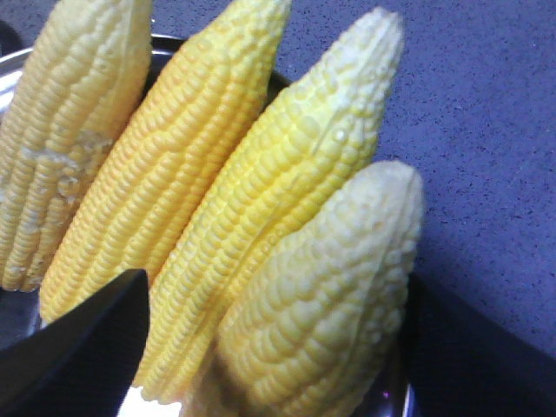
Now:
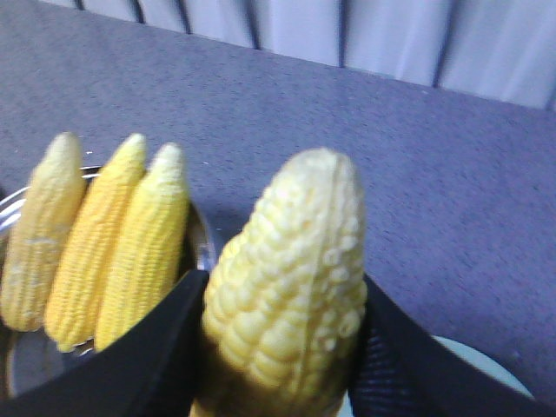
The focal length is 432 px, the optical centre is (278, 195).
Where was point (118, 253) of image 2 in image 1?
[198, 228]
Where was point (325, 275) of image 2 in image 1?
moved
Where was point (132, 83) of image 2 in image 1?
out of view
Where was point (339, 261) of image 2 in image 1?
moved
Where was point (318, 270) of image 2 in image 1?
moved
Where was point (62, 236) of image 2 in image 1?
[93, 156]
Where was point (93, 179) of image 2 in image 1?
[170, 57]
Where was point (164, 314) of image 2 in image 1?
on the gripper
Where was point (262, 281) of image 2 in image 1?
moved
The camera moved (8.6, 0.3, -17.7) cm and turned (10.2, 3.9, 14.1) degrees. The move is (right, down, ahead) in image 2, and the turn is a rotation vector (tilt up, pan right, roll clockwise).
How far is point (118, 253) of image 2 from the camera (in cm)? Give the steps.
Match in image 1: (198, 228)
Lens distortion: small
Without the rotation = (198, 228) rotated by (-10.2, -3.9, -14.1) degrees = (185, 331)
Parallax in y = 331 - 253 = 78 px
Pixels from centre = 331 - 195 = 136 px
Depth = (focal length × move down - pixels from centre × move ahead) / parallax = (432 × 0.3 - 136 × (-17.7)) / 78 = (129.6 - (-2407.2)) / 78 = 2536.8 / 78 = 32.5 cm
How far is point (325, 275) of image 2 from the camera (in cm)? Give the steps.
Match in image 1: it moved, so can't triangulate
Depth by eye ≈ 8.7 cm
